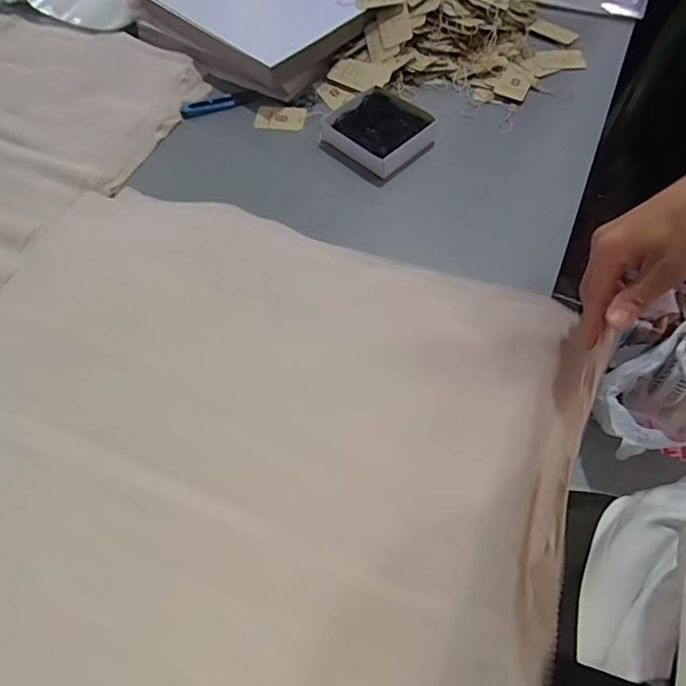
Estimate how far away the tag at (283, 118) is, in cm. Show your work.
Opposite edges: (255, 117), (305, 119)
Physical size ≈ 6.5 cm
Size in the image = √((305 - 255)² + (119 - 117)²) = 50 px
Focal length ≈ 500 px
Distance from the camera = focal length · physical size / size in the image = 500 · 6.5 / 50 = 65.0 cm
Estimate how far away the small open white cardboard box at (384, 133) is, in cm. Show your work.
Opposite edges: (342, 105), (419, 155)
Physical size ≈ 11.1 cm
Size in the image = √((419 - 342)² + (155 - 105)²) = 92 px
Distance from the camera = focal length · physical size / size in the image = 500 · 11.1 / 92 = 60.3 cm
